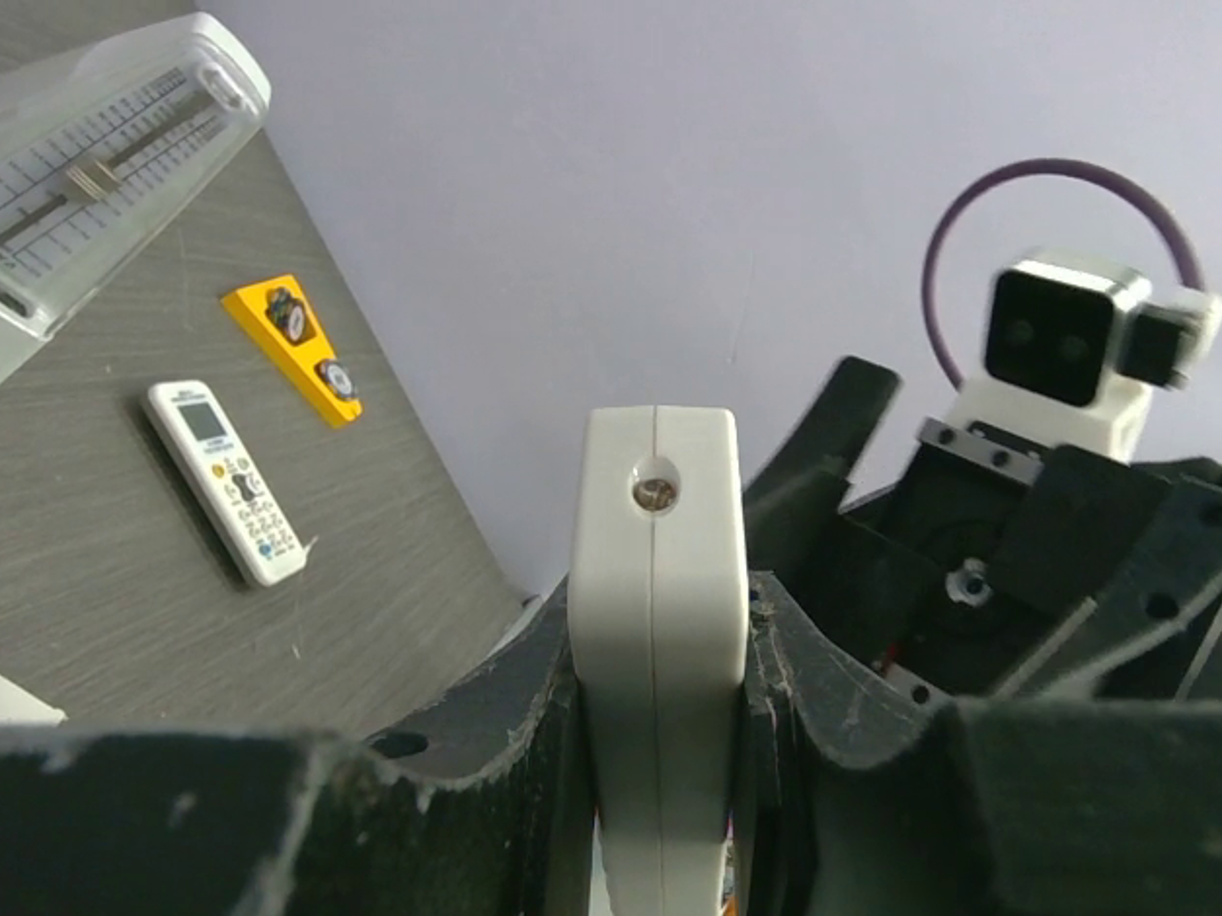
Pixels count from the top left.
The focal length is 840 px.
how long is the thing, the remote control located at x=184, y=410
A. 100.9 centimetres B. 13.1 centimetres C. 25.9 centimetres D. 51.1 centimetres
B.

